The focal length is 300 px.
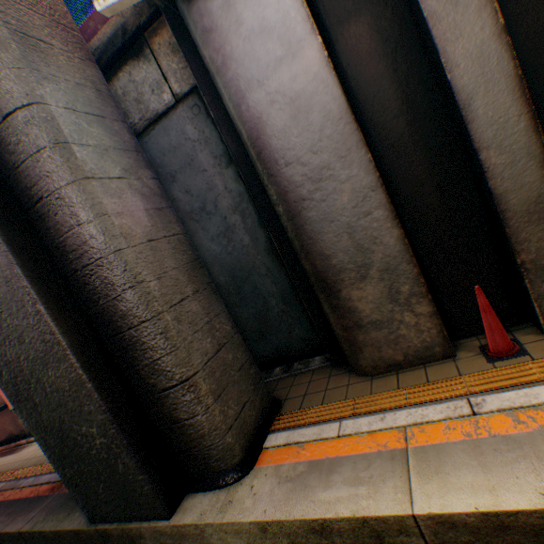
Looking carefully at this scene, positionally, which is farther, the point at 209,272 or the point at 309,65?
the point at 209,272

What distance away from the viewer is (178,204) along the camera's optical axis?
5.38 meters

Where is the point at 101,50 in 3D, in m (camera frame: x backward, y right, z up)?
(-4.87, -2.67, 3.47)

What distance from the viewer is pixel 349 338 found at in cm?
406

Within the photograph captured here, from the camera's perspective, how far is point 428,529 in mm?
2183

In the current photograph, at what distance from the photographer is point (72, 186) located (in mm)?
3125

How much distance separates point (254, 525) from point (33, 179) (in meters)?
4.08

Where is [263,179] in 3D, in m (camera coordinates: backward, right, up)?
(-3.99, -0.11, 1.21)

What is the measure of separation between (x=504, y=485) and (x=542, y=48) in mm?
3947

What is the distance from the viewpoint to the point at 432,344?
3686 millimetres

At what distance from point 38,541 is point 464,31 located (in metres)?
8.50

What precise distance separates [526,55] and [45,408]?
6.45 metres

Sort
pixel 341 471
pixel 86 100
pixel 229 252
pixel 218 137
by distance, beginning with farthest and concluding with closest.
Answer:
pixel 229 252 > pixel 218 137 > pixel 86 100 > pixel 341 471

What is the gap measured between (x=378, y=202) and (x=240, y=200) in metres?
2.34

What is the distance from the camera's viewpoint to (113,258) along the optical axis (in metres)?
3.20

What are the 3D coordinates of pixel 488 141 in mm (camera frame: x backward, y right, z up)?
(-2980, 2160, 1300)

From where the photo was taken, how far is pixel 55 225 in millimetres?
3230

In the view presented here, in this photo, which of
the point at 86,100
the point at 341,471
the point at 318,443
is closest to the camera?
the point at 341,471

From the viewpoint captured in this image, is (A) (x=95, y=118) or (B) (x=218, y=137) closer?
(A) (x=95, y=118)

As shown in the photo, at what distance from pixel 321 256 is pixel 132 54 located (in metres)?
4.44

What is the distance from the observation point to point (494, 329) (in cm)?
325

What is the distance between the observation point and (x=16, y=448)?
9.37 meters

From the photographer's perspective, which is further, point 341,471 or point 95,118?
point 95,118
